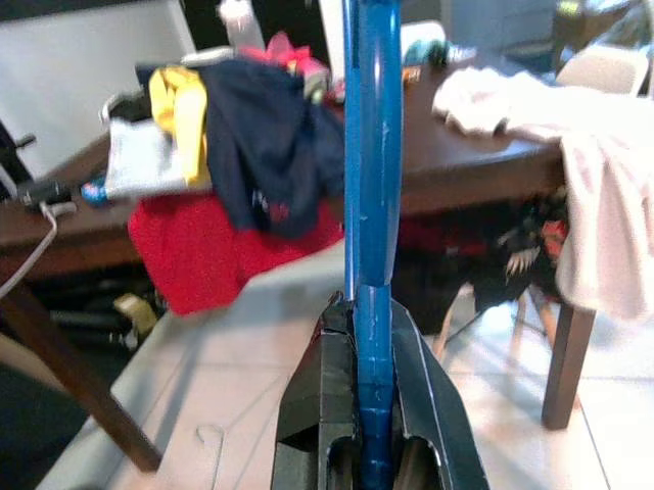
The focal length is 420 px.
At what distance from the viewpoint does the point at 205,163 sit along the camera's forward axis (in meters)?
0.459

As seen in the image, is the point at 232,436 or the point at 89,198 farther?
the point at 232,436

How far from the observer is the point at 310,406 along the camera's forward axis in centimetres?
7.0

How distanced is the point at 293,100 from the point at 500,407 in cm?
85.2

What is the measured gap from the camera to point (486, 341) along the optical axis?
1121 millimetres

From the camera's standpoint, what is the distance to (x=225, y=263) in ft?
1.764

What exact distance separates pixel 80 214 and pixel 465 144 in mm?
581

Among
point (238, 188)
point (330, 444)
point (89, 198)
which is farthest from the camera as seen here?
point (89, 198)

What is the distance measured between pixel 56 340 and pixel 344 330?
0.895 meters

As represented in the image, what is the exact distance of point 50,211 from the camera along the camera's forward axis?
0.649 metres

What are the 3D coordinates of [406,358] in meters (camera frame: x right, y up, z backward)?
(0.014, -0.022, -0.079)

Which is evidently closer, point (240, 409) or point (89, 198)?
point (89, 198)

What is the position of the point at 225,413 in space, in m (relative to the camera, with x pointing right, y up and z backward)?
(-0.283, -0.455, -1.095)

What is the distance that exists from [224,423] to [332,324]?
44.11 inches

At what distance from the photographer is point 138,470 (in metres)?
1.014

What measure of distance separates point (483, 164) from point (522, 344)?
2.421 ft

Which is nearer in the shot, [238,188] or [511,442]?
[238,188]

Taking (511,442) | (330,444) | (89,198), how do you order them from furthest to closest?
1. (511,442)
2. (89,198)
3. (330,444)

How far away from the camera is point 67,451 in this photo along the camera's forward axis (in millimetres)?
1098

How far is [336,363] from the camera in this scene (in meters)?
0.078

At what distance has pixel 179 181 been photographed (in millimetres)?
464

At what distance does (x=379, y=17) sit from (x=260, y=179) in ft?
1.309

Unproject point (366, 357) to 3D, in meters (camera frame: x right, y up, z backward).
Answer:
(0.006, -0.020, -0.073)
